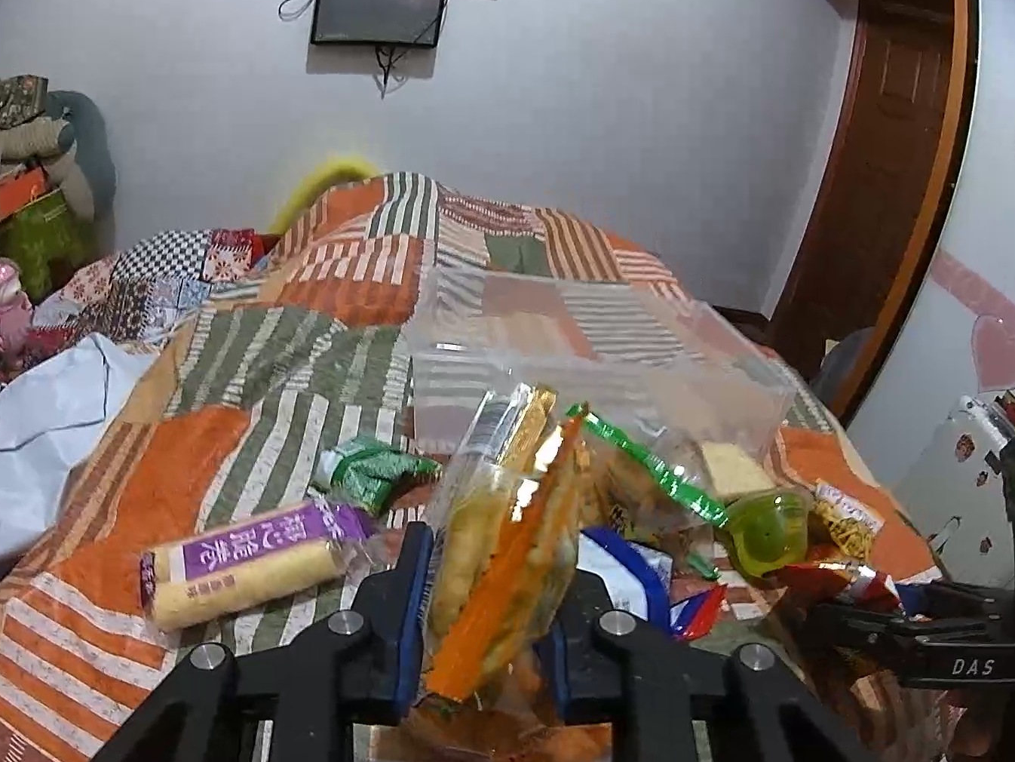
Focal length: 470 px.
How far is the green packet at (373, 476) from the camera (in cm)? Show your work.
Actual size: about 5.5 cm
Opposite edges: (319, 456), (409, 490)
Size in pixels = sqrt((409 - 319)^2 + (490 - 456)^2) = 96 px
Distance = focal length * actual size / size in pixels = 470 * 5.5 / 96 = 26.9 cm
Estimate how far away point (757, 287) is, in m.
2.074
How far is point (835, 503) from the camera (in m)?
0.241
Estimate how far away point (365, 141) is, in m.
1.300
